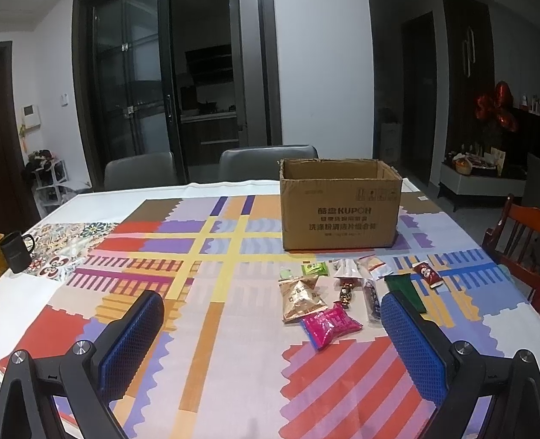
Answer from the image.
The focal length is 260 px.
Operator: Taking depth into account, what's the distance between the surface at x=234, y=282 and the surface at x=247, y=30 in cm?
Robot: ~168.4 cm
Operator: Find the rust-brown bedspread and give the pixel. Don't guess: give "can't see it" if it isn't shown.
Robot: can't see it
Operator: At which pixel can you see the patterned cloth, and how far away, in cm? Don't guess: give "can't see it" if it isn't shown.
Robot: x=207, y=337, 34.8 cm
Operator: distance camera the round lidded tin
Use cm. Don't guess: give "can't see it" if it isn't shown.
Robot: can't see it
